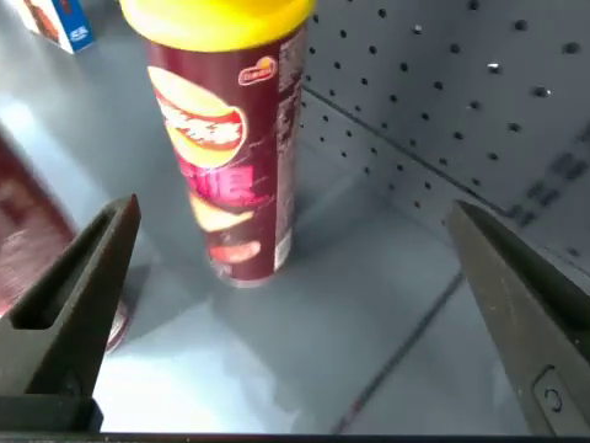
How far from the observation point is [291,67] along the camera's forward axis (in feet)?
0.527

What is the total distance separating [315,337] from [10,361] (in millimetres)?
248

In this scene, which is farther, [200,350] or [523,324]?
[200,350]

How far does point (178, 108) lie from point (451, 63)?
16.7 cm

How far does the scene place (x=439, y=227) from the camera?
0.325 meters

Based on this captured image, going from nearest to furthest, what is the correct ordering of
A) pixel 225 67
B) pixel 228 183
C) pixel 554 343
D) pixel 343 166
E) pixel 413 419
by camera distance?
pixel 554 343
pixel 225 67
pixel 228 183
pixel 413 419
pixel 343 166

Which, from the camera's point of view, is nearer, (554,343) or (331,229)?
(554,343)

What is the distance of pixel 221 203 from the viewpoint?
21.3 cm

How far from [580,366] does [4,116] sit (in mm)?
518

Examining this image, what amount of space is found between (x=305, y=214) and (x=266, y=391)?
0.148 m

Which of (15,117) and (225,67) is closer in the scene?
(225,67)

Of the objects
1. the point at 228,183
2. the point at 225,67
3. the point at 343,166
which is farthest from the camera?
the point at 343,166

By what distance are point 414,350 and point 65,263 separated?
268 millimetres

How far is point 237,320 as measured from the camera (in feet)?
0.971

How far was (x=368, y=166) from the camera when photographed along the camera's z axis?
33.9 centimetres

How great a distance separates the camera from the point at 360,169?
346 mm

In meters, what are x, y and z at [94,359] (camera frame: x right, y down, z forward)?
(-0.044, 0.031, 0.086)

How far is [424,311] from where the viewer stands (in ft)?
1.043

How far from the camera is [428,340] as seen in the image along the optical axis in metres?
0.306

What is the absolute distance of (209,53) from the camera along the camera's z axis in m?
0.138

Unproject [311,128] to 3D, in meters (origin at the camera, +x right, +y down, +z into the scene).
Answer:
(0.014, -0.083, 0.360)

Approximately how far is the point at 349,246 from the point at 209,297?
122 mm

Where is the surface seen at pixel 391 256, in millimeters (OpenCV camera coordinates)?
(80, 29, 340)
